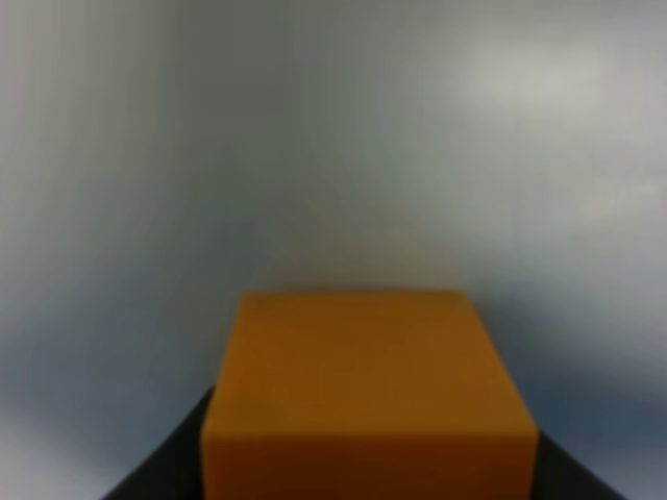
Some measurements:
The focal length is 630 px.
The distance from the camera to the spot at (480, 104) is 106 mm.
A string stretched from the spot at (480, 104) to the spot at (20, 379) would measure 100 mm.
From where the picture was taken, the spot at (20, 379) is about 123 mm away.
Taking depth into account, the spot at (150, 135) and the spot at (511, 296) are 71 mm apart.
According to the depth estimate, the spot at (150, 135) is 103 mm from the camera.
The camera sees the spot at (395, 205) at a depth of 113 mm.
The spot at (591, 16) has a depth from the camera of 101 mm.
